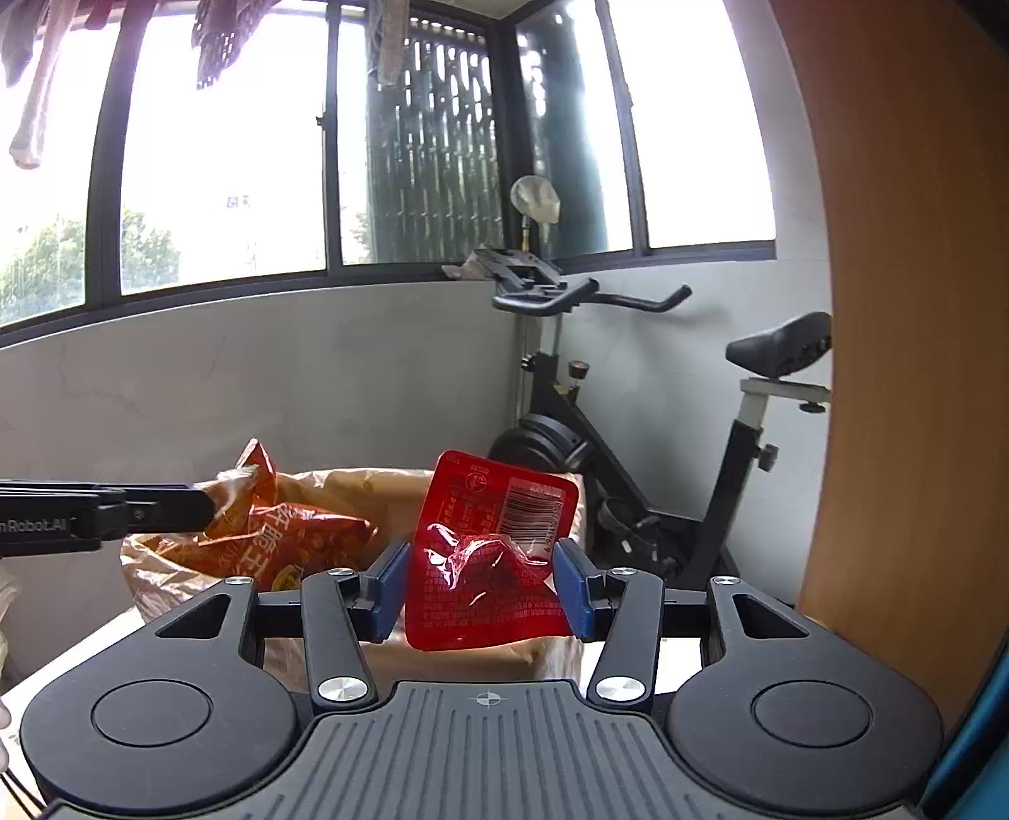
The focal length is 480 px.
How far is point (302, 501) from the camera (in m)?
0.409
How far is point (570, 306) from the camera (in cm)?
87.7
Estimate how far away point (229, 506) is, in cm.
27.1
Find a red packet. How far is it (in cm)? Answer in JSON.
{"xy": [492, 522], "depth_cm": 14.3}
